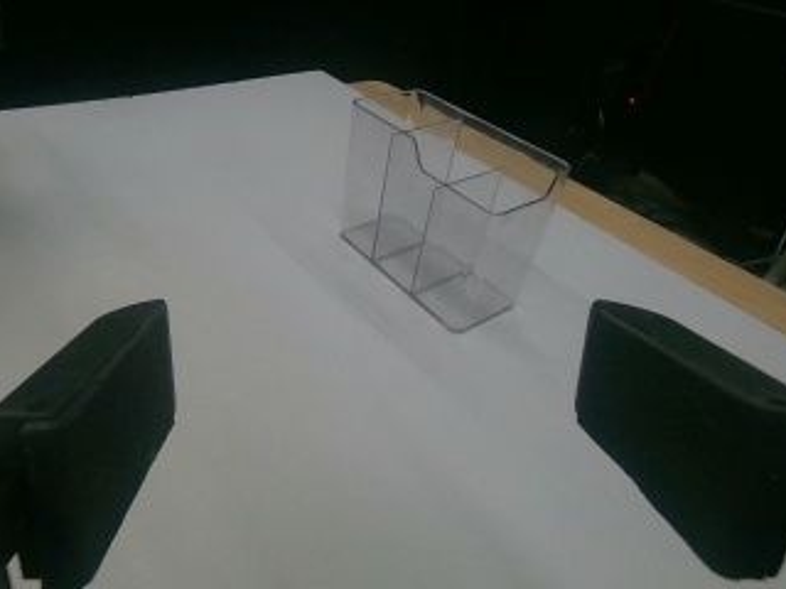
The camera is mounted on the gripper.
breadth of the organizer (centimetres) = 13
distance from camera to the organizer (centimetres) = 29
